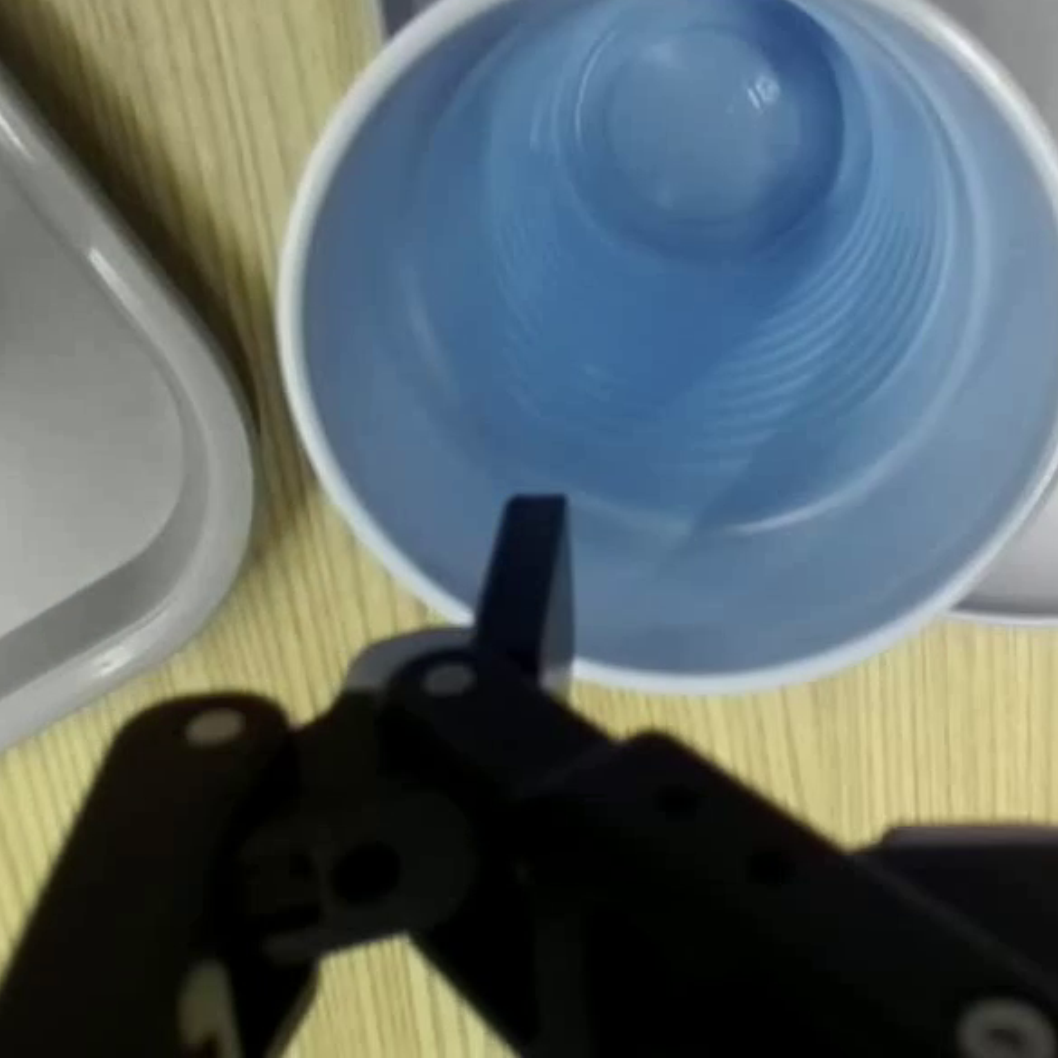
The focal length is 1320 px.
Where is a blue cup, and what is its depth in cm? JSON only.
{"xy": [686, 259], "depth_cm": 25.8}
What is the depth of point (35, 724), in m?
0.297
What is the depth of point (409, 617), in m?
0.304
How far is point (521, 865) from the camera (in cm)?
9.8
